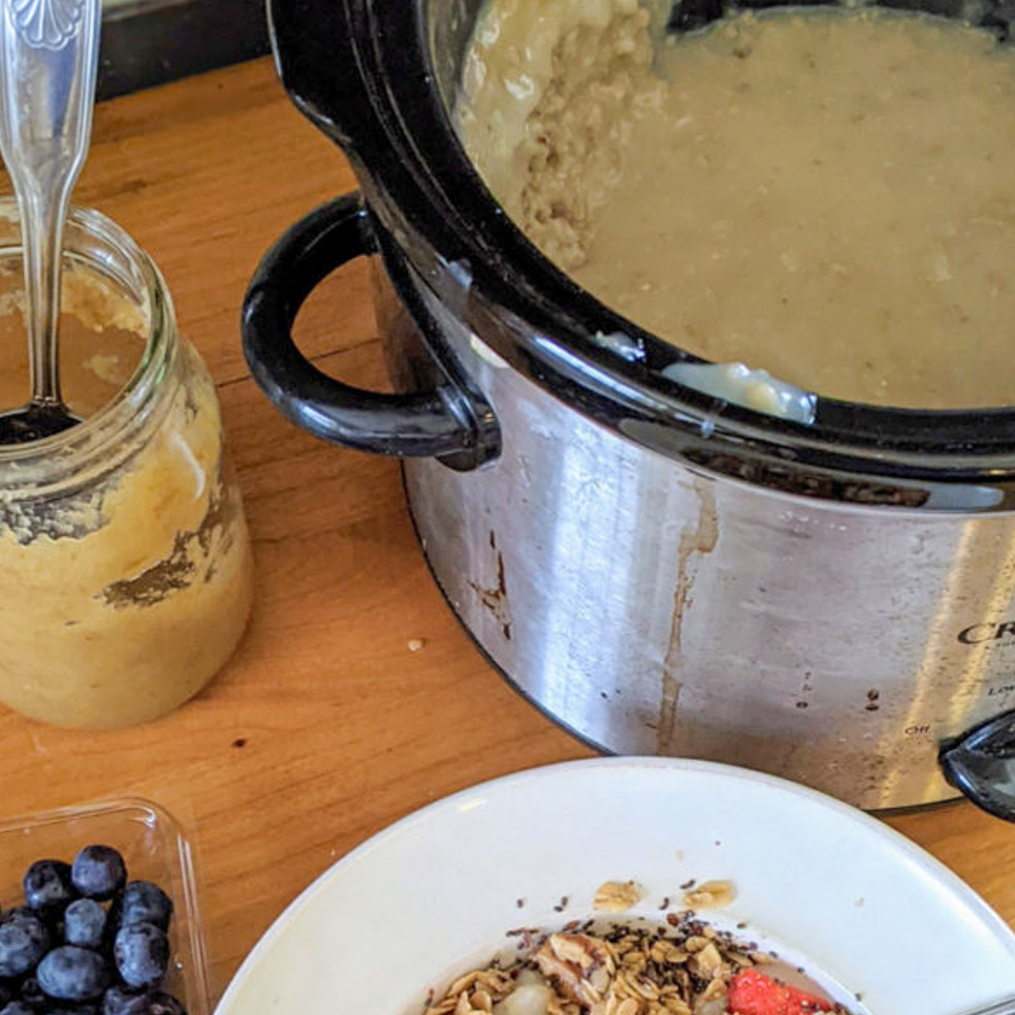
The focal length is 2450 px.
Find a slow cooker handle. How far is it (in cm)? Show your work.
Position in the image: (330, 397)
Opposite edges: (268, 252), (463, 470)
Span in pixels = √((463 − 268)² + (470 − 252)²) = 292 px
Real span ≈ 7.5 cm
Depth = focal length × real span / span in pixels = 2450 × 7.5 / 292 = 62.9 cm
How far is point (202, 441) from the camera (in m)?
0.687
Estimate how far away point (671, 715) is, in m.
0.688
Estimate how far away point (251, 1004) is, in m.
0.653
